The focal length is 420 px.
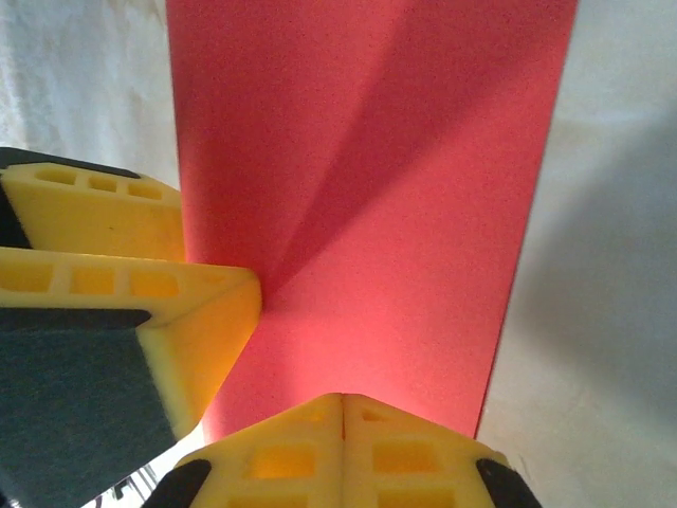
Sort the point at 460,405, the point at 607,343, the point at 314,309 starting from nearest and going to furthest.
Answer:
the point at 607,343 < the point at 460,405 < the point at 314,309

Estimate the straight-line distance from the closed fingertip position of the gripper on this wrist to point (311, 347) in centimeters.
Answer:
2.6

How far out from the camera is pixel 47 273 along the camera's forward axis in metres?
0.08

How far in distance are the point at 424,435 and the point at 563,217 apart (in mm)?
43

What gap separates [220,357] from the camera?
9.8 centimetres

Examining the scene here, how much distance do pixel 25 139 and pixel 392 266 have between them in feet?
1.11

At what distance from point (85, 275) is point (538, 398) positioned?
92mm

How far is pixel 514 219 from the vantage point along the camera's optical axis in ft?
0.23

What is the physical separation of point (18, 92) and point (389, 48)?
0.32m

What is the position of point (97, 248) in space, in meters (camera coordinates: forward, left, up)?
(0.122, 0.071, 0.003)

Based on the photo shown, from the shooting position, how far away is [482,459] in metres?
0.06

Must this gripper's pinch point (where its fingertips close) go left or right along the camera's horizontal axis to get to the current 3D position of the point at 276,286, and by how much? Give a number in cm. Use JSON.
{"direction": "left", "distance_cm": 1.8}

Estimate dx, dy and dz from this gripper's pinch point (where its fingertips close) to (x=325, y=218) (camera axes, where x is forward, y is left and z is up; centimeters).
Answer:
(0.8, 0.4, 4.5)

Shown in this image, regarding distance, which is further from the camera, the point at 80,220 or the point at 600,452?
the point at 80,220

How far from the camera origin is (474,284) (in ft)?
0.26

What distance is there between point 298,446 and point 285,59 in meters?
0.08

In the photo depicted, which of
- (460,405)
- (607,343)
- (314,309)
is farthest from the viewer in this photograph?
(314,309)

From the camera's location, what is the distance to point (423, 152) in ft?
0.27

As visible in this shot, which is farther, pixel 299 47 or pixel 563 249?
pixel 299 47

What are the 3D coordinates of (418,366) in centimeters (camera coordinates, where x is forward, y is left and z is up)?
(9.5, -1.8, -2.5)

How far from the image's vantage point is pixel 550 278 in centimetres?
7.0

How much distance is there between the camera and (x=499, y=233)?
0.07 m

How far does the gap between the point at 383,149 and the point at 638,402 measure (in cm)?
6.3

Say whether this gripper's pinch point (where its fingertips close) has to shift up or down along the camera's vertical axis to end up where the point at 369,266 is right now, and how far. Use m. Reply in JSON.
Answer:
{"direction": "up", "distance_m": 0.034}

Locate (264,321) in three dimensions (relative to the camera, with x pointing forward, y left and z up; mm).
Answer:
(123, 22, -18)

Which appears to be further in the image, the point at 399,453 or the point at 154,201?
the point at 154,201

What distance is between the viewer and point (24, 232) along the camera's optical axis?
113 mm
